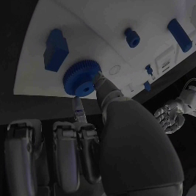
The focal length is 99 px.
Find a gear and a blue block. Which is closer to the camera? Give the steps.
Gear: pixel (81, 78), depth ≈ 12.6 cm
Blue block: pixel (56, 49), depth ≈ 6.2 cm
Depths: 6.2 < 12.6
Answer: blue block
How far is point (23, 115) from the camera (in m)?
0.158
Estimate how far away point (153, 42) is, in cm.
12.3
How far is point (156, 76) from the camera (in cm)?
31.4
